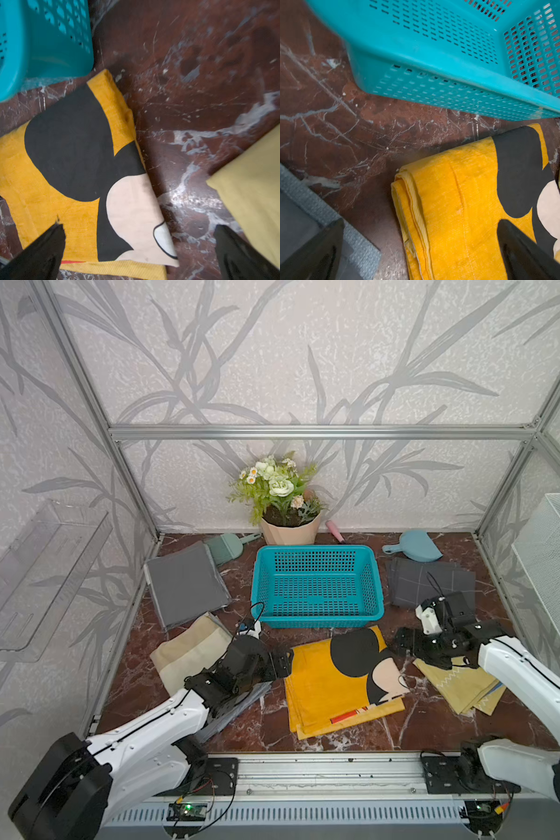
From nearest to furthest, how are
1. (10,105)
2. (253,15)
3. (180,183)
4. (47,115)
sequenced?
(253,15), (180,183), (47,115), (10,105)

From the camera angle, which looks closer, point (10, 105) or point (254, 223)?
point (254, 223)

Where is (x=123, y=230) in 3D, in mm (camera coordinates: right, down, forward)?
(-19, 100, 185)

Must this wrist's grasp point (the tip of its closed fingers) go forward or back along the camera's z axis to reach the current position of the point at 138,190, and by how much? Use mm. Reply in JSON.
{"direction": "forward", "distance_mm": 73}

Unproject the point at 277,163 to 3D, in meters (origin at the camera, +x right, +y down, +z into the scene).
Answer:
(0.108, 0.017, 0.123)

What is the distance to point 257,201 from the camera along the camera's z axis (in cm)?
13.2

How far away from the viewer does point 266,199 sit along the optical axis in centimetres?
12.9

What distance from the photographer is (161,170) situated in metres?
0.174

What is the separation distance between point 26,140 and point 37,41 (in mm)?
166

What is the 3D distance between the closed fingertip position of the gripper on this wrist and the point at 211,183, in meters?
0.084

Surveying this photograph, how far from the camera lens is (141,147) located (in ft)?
0.588

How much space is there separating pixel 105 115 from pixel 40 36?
0.080 meters

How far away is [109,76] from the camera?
0.155m

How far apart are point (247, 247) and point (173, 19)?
6.64 inches

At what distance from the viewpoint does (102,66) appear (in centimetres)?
18.3

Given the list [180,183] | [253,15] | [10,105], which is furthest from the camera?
[10,105]

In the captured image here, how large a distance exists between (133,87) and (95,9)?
92 millimetres

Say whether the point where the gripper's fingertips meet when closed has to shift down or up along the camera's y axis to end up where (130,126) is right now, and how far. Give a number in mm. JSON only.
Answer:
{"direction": "up", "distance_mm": 64}

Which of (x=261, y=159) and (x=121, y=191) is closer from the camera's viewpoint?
(x=261, y=159)

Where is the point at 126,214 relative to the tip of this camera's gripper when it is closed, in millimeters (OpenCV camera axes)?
(-16, 29, 85)

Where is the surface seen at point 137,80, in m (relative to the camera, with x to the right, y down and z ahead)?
(-0.003, -0.059, 0.169)

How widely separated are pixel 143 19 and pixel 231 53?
0.089 metres

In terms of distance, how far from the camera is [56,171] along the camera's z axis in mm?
214

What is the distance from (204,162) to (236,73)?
0.079m

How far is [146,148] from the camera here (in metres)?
0.177

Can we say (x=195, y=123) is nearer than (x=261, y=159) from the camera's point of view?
No

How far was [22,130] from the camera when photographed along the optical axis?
0.727ft
